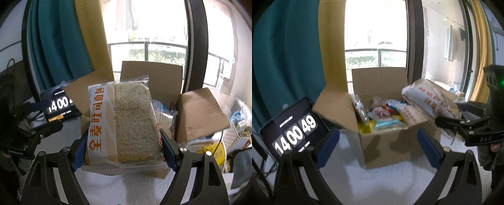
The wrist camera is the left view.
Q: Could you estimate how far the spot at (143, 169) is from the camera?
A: approximately 3 inches
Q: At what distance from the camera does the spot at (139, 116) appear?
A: approximately 4 inches
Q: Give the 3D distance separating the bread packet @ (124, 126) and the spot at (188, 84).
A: approximately 14 inches
